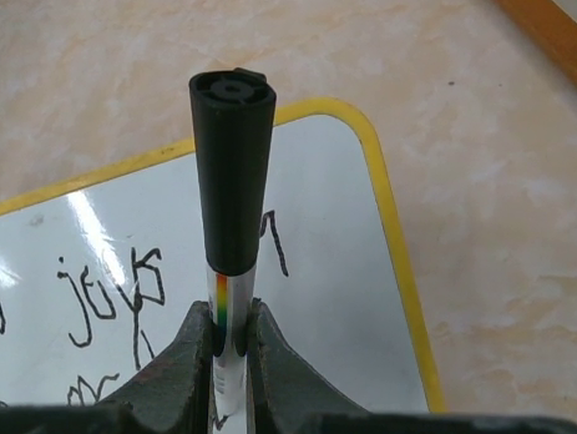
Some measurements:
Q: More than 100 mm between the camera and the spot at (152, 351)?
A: yes
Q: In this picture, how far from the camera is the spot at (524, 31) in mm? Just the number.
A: 317
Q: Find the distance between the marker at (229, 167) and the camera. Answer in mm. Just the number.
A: 74
